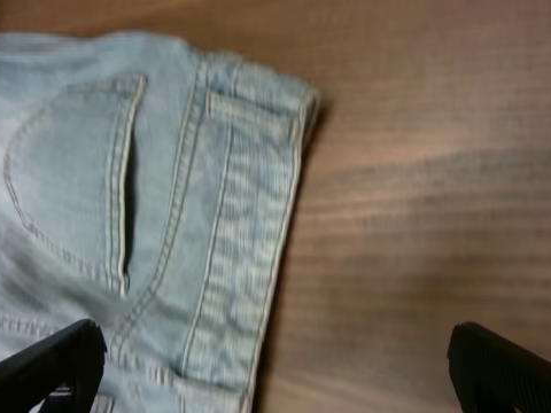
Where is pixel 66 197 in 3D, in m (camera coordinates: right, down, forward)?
(-0.154, -0.006, 0.273)

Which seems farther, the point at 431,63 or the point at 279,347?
the point at 279,347

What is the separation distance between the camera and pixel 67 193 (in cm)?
27.2

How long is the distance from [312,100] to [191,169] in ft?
0.291

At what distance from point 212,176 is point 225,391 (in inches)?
4.98

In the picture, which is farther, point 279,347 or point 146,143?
point 146,143

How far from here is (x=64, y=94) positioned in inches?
10.84

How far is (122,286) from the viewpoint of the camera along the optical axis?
0.820 feet

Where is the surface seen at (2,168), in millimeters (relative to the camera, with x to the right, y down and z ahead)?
(-224, -32, 303)

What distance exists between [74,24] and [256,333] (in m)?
0.257

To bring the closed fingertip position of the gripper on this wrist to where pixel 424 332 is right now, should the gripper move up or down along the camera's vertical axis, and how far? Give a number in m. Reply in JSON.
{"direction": "down", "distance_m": 0.025}

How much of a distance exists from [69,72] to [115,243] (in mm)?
134

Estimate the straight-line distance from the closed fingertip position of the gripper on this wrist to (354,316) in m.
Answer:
0.105

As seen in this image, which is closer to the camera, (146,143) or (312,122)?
(312,122)

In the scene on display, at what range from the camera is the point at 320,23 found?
0.199m

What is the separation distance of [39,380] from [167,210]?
17.0 centimetres

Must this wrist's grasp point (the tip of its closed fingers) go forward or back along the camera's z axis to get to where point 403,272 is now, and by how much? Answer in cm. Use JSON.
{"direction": "forward", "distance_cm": 8.5}

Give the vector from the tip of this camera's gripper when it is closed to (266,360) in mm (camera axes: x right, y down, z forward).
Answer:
(-5, 52, 113)

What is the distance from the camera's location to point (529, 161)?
6.33 inches

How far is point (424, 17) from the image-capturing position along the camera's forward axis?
17.9cm

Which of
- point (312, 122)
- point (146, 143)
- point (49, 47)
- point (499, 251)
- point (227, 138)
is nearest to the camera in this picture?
point (499, 251)

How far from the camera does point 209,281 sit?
0.222m

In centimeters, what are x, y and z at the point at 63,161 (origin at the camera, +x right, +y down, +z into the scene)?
(-15.7, -3.4, 27.4)

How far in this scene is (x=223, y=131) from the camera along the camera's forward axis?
21.9 centimetres

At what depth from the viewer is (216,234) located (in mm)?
221

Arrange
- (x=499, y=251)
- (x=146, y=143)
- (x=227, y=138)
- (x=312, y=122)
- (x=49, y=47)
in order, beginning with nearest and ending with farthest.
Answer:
(x=499, y=251)
(x=312, y=122)
(x=227, y=138)
(x=146, y=143)
(x=49, y=47)

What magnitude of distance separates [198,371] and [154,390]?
0.038 m
